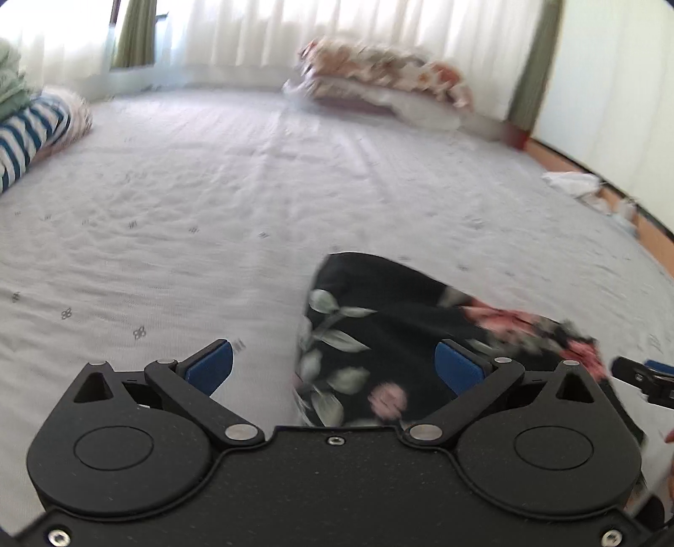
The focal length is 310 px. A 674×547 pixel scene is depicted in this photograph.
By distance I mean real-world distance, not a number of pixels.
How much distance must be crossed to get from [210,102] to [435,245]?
1.028 meters

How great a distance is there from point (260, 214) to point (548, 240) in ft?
1.884

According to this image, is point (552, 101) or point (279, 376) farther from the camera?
point (552, 101)

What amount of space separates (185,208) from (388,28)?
1484mm

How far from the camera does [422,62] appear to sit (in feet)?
3.321

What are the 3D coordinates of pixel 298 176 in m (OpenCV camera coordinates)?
(-0.065, -0.152, 0.522)

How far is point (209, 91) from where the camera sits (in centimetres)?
122.9

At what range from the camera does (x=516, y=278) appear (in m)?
0.401

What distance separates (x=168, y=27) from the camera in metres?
1.073

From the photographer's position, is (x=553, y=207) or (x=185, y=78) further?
(x=185, y=78)

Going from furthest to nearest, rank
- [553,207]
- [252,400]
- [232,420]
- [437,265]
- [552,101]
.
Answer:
1. [552,101]
2. [553,207]
3. [437,265]
4. [252,400]
5. [232,420]

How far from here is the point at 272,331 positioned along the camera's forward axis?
0.248 m

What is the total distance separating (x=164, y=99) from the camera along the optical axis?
3.359 ft

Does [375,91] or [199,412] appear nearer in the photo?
[199,412]

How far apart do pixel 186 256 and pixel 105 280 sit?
0.300ft

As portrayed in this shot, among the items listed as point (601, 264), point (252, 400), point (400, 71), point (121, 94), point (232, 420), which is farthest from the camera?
point (121, 94)

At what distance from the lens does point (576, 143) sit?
3.732 ft

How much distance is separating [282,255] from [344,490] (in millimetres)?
299

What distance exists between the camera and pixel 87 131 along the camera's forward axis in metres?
0.618

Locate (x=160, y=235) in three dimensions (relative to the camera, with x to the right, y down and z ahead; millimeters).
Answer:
(-203, -34, 320)

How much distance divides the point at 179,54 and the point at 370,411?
5.746ft

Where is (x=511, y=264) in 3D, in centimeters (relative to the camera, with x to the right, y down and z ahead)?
(26.8, 0.0, 43.1)

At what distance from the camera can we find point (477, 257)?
0.424m
